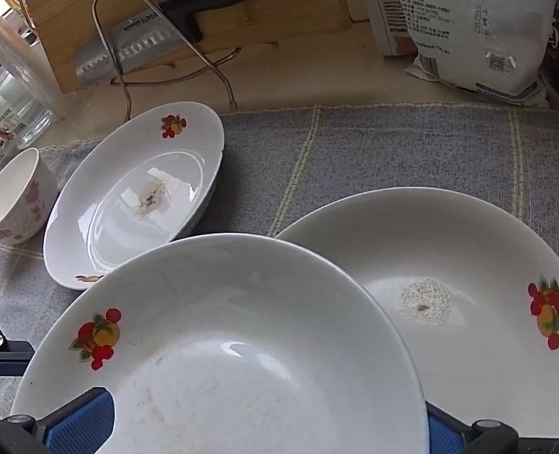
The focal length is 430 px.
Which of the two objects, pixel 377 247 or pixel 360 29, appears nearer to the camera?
pixel 377 247

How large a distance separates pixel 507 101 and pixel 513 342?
0.523 ft

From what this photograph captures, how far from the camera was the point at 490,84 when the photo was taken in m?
0.246

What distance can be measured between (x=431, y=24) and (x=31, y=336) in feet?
1.267

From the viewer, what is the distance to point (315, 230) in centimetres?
22.3

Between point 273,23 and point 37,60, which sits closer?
point 273,23

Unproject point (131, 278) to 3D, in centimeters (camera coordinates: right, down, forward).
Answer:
(-6.0, 2.0, 16.9)

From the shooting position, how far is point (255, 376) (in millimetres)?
151

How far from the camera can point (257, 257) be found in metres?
0.153

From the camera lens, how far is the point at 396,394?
0.113 meters

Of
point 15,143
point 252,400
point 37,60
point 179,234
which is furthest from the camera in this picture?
point 15,143

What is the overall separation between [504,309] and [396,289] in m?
0.056

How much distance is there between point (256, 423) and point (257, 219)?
6.31 inches

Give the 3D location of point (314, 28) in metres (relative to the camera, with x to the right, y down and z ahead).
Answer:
(0.027, -0.147, 0.297)

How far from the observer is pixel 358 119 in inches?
11.87

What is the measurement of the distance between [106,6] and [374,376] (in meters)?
0.394

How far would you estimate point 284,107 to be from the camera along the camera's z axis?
1.133 feet

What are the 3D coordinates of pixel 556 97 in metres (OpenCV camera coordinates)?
(0.188, -0.094, 0.246)

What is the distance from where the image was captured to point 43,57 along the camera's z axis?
51.5 cm

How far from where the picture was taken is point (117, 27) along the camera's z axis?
35.5 centimetres

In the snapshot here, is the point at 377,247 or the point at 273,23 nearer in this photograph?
the point at 377,247

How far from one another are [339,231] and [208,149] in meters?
0.142

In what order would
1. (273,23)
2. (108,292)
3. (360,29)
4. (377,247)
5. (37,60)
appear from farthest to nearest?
(37,60)
(360,29)
(273,23)
(377,247)
(108,292)
